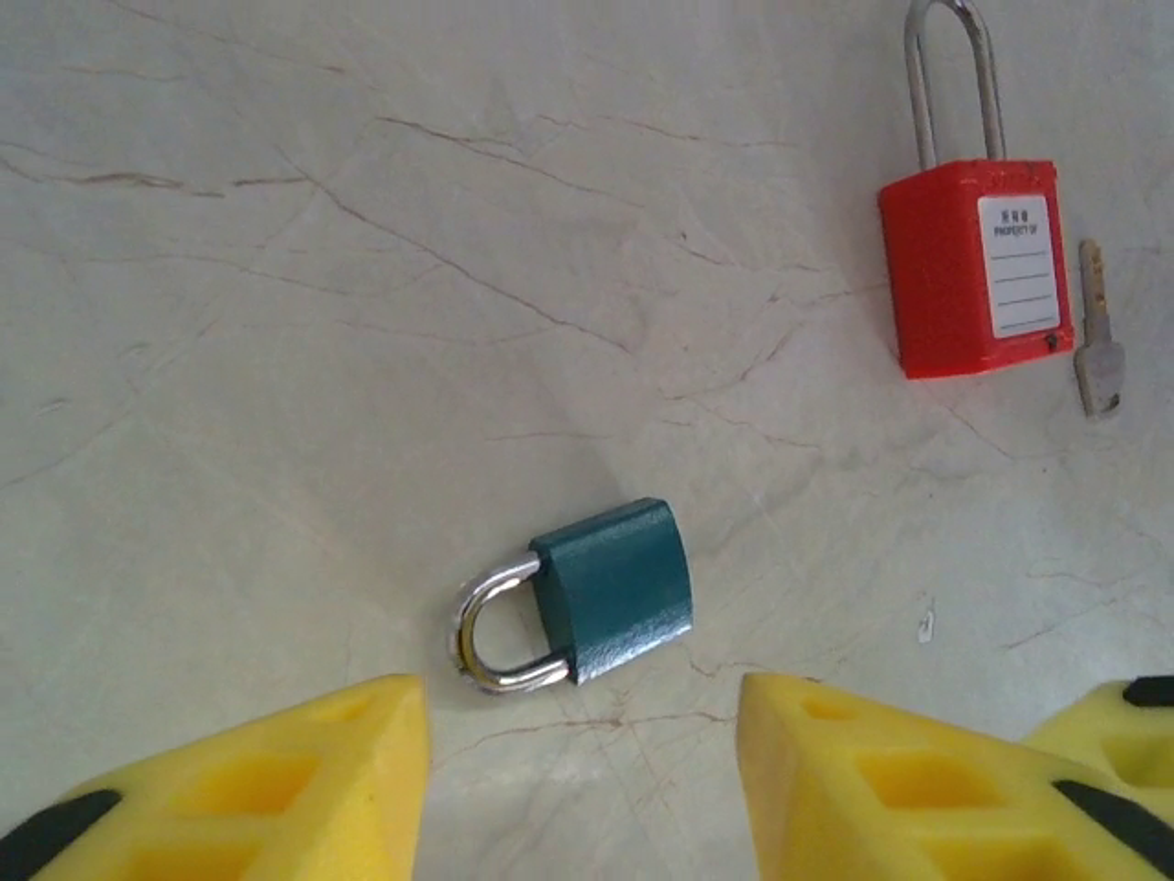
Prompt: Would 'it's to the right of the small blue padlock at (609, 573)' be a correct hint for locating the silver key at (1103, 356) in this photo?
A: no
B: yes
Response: B: yes

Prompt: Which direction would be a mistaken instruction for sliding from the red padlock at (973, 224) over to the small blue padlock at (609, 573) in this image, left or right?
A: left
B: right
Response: B: right

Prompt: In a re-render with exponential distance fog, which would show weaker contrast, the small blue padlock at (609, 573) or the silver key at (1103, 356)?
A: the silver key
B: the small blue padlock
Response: A: the silver key

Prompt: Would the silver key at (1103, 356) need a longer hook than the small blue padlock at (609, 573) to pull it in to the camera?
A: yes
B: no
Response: A: yes

